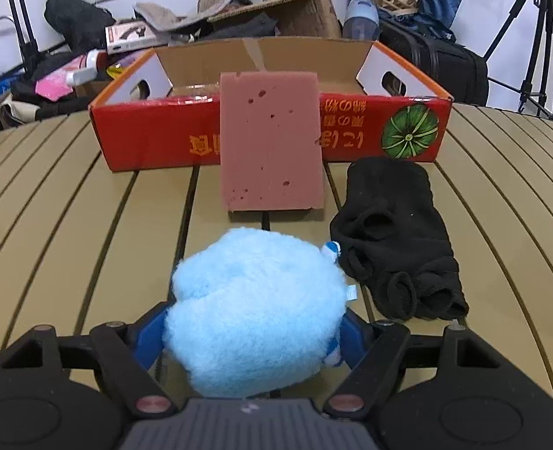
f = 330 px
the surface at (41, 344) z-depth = 0.071 m
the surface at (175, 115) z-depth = 0.264 m
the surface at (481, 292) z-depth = 0.199 m
